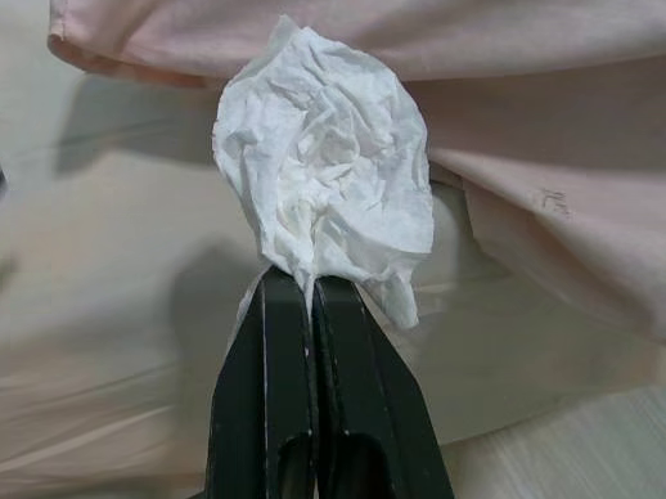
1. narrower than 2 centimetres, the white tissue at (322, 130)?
No
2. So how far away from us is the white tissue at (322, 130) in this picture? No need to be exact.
Around 11 centimetres
